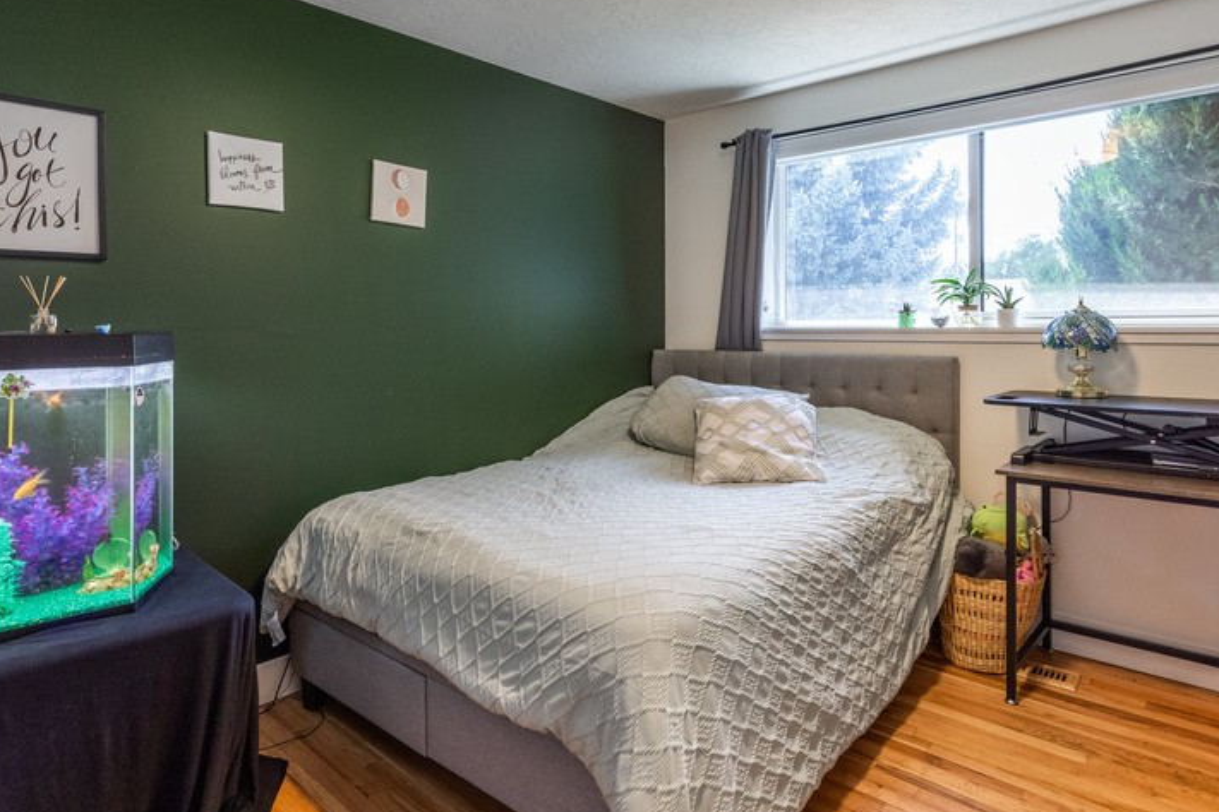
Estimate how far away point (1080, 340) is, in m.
2.664
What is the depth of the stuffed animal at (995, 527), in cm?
281.1
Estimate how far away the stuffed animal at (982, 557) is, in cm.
267.4
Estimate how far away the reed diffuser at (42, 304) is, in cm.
188.7
